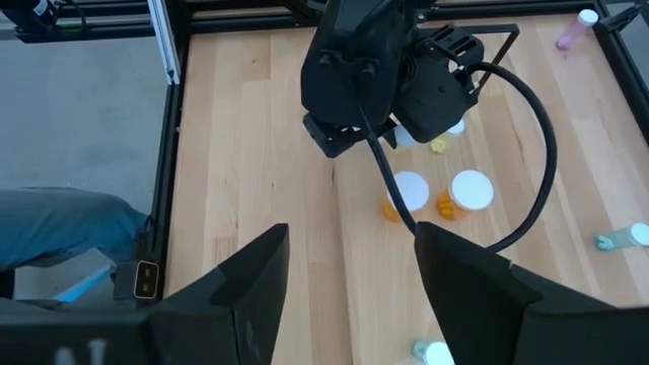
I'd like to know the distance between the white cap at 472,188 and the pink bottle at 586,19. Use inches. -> 15.3 in
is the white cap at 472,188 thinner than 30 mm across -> nope
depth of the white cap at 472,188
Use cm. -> 35.5 cm
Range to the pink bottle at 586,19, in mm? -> 503 mm
